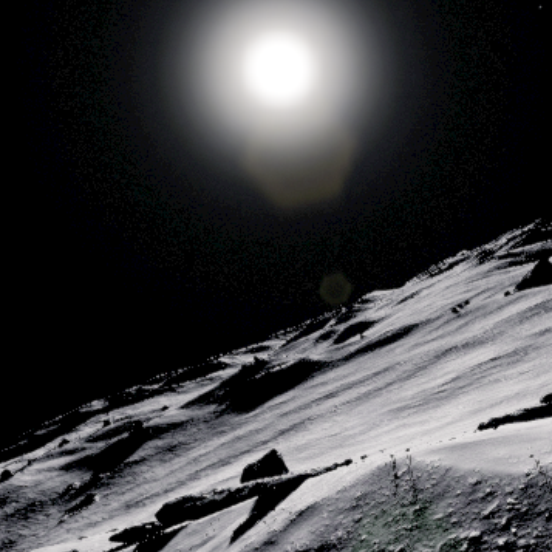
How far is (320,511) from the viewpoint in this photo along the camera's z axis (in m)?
5.71

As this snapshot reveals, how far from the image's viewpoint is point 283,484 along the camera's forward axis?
26.8ft

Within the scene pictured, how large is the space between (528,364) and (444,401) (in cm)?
914

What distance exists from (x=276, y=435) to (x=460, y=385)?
33.0 m

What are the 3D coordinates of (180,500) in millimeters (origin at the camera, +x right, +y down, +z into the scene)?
(-2110, 5007, 10776)

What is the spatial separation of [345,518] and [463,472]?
4.76 ft

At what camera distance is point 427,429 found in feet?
107

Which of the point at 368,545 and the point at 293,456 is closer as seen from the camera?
the point at 368,545

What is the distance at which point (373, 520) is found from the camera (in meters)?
4.80

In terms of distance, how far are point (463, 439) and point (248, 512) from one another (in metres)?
4.58

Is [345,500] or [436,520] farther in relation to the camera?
[345,500]

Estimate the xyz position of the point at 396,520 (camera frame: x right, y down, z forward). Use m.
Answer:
(1.19, 2.46, 4.55)

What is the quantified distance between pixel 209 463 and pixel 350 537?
74.2 m

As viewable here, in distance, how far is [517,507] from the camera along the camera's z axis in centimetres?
366

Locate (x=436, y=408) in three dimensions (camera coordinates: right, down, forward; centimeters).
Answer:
(1406, 1174, 4070)

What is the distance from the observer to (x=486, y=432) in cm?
645

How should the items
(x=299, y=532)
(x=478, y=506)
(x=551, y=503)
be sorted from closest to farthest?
(x=551, y=503) → (x=478, y=506) → (x=299, y=532)

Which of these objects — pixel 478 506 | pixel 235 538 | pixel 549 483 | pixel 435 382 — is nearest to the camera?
pixel 549 483

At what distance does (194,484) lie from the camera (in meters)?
61.9

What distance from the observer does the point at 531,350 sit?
4953cm

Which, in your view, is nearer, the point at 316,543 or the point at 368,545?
the point at 368,545

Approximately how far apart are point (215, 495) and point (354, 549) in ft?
22.9

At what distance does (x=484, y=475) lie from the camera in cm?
436
